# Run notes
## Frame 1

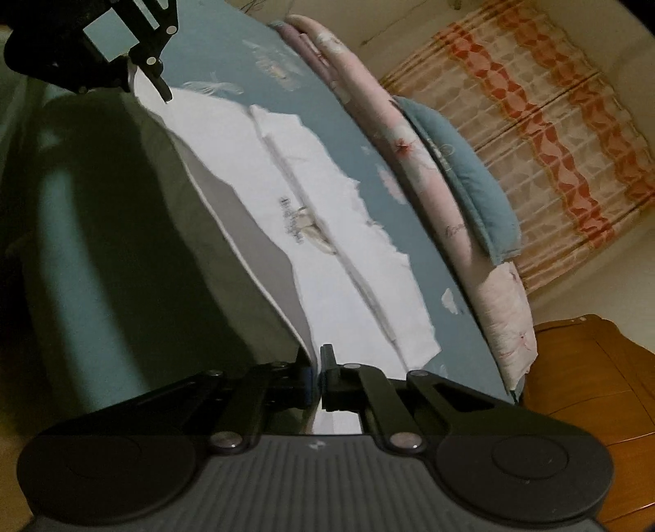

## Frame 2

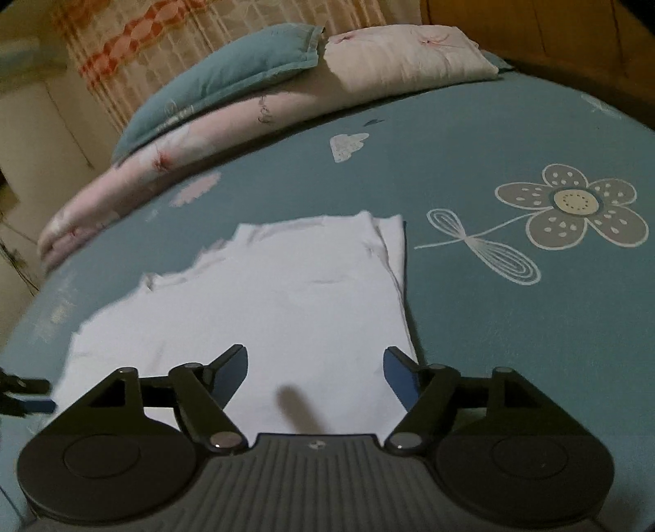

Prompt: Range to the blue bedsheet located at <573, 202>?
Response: 0.199 m

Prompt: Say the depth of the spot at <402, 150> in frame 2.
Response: 0.382 m

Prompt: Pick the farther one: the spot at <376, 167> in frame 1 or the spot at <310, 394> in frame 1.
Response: the spot at <376, 167> in frame 1

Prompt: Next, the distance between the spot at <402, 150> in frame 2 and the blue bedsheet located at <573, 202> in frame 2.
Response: 0.242 m

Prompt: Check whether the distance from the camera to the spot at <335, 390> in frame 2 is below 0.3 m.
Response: yes

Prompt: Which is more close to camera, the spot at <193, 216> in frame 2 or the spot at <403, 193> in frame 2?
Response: the spot at <403, 193> in frame 2

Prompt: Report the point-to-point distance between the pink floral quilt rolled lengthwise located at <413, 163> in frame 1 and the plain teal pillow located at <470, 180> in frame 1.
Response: 0.201 m

